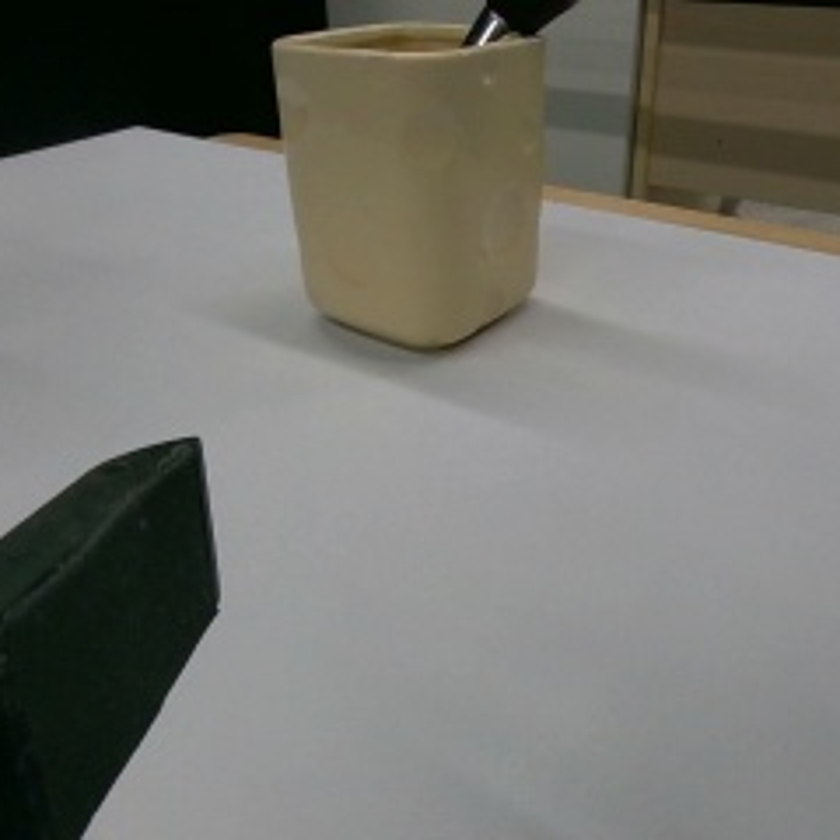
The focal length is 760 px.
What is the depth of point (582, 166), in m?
1.545
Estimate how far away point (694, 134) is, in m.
1.448
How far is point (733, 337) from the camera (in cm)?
31.5
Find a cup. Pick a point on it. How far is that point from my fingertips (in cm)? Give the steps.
Where the fingertips would meet: pixel (552, 463), depth ≈ 11.2 cm
Cup: pixel (411, 176), depth ≈ 25.9 cm
Forward = object depth - fingertip depth = 25.9 - 11.2 = 14.7 cm
Right of the fingertips ≈ -3.6 cm
Down from the fingertips ≈ -8.9 cm
Total distance = √(forward² + right² + down²) = √(14.7² + (-3.6)² + (-8.9)²) = 17.6 cm
